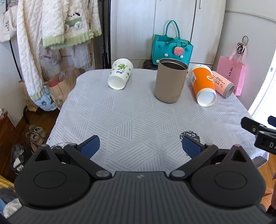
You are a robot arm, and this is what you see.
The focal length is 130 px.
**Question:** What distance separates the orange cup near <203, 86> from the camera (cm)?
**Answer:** About 32.5 cm.

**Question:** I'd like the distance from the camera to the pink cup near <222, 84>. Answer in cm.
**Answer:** About 37.5 cm.

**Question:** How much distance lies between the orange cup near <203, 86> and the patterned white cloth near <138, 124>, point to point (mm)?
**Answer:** About 210 mm.

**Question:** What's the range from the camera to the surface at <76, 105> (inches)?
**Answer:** About 12.2 in.

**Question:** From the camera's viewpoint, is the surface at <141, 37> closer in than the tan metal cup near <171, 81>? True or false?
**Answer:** False.

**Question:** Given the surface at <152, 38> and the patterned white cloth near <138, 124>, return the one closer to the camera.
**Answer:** The patterned white cloth near <138, 124>.

